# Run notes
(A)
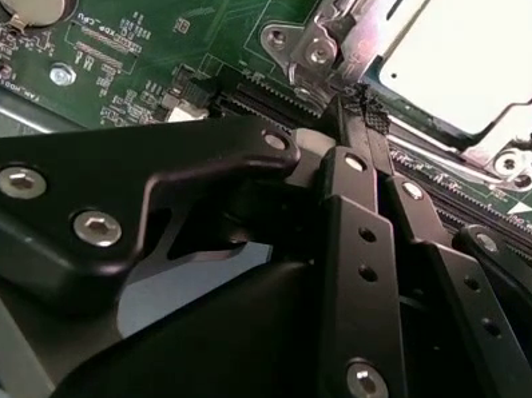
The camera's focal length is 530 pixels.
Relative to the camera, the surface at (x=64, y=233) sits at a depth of 0.071 metres.
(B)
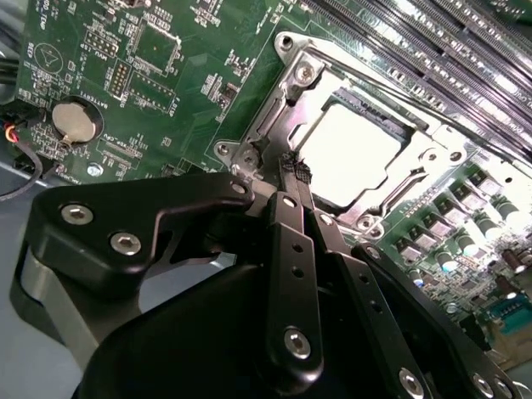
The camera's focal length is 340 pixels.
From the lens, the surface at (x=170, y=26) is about 0.133 metres away.
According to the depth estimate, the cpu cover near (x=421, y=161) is 0.154 metres from the camera.
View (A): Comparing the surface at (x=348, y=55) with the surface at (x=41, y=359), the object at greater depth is the surface at (x=348, y=55).
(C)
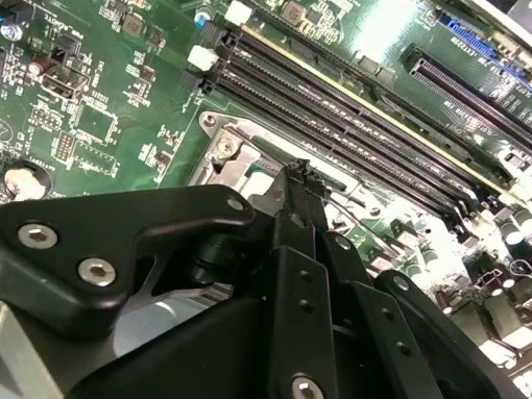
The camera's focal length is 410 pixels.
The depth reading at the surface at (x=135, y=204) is 0.092 metres.
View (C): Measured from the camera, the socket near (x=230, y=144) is 0.187 metres away.
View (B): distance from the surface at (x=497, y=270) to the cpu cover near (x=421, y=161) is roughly 0.098 metres
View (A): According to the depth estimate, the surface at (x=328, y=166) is 0.114 metres from the camera.
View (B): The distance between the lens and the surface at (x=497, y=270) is 0.197 metres.
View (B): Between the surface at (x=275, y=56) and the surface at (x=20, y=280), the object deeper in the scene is the surface at (x=275, y=56).
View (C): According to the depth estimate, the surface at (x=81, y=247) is 0.073 metres from the camera.
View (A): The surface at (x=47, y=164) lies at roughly 0.079 metres from the camera.
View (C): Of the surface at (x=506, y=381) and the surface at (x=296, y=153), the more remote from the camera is the surface at (x=296, y=153).
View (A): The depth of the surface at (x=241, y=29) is 0.152 metres.
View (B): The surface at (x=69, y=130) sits 0.155 metres from the camera.
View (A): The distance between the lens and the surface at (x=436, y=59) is 0.141 metres.
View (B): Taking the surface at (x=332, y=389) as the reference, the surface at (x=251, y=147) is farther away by 0.090 metres.
